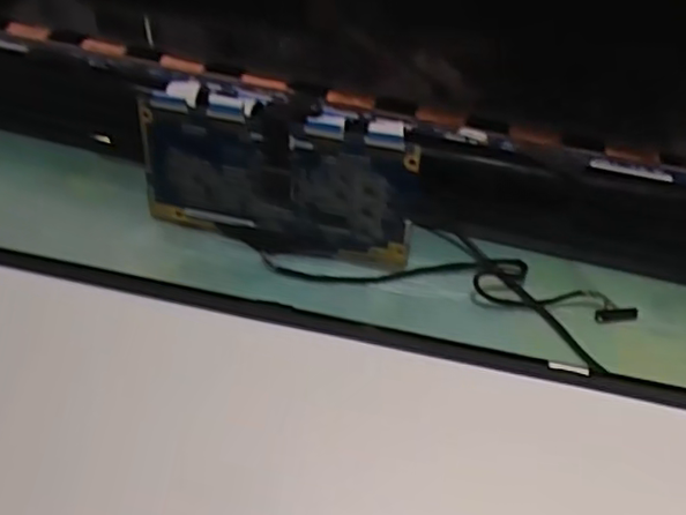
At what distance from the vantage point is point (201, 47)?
2.13 metres

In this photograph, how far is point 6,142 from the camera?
656mm

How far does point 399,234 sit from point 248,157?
0.390 ft

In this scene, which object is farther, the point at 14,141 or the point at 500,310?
the point at 14,141

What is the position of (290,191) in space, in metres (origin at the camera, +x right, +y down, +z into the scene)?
(-0.037, -0.047, 0.516)

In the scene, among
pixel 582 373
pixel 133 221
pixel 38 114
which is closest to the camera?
pixel 582 373

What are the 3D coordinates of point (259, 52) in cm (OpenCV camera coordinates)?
(-24.8, -60.8, 215.4)

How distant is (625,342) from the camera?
0.49m

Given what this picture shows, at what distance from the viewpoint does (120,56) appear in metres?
0.58

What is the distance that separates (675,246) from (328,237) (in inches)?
9.90

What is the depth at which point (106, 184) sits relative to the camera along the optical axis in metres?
0.60

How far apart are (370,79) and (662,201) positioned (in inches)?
66.58

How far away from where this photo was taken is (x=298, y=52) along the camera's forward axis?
2.14m

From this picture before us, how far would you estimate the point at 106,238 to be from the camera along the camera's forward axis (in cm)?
53.4

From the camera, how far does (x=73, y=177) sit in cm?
60.7

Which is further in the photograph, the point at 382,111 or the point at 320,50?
the point at 320,50

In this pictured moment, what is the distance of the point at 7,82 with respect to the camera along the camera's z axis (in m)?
0.62

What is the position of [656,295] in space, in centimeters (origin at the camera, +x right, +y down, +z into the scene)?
(23.1, 2.8, 53.5)

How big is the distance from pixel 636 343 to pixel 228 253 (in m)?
0.30

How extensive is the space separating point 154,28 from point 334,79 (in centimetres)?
53.4

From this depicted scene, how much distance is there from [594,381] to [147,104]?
1.114 feet

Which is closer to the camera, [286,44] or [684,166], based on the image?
[684,166]

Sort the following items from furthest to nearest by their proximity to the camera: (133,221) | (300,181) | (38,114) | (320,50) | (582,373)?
(320,50) → (38,114) → (133,221) → (300,181) → (582,373)
